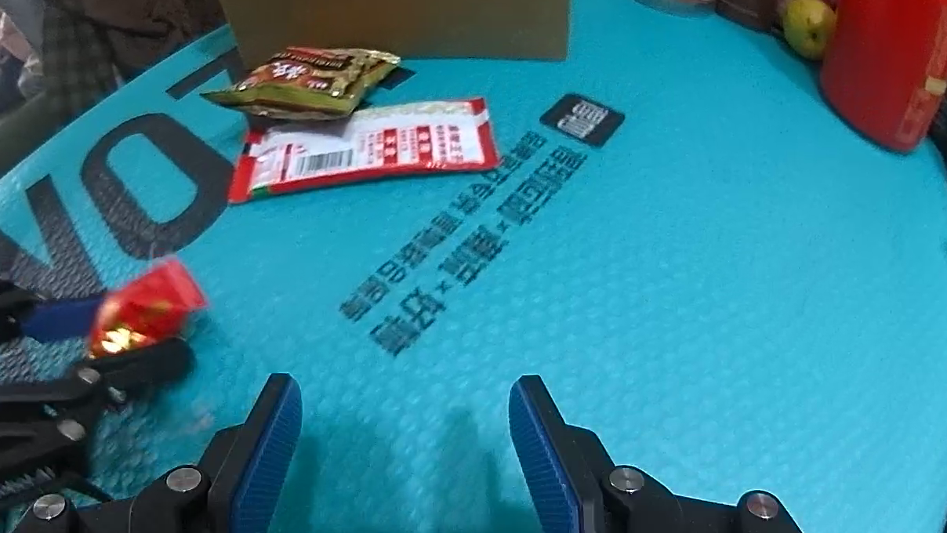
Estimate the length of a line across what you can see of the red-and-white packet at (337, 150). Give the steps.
Actual span ≈ 13.6 cm
Edges: (237, 164), (490, 130)
Span in the image = √((490 − 237)² + (164 − 130)²) = 255 px
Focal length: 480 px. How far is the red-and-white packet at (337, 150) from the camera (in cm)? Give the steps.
Depth = focal length × actual span ÷ span in the image = 480 × 13.6 ÷ 255 = 25.6 cm
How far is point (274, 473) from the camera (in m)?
0.095
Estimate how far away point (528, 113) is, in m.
0.253
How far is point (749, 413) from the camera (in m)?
0.140
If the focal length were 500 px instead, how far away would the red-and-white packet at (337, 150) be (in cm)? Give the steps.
Depth = focal length × actual span ÷ span in the image = 500 × 13.6 ÷ 255 = 26.7 cm
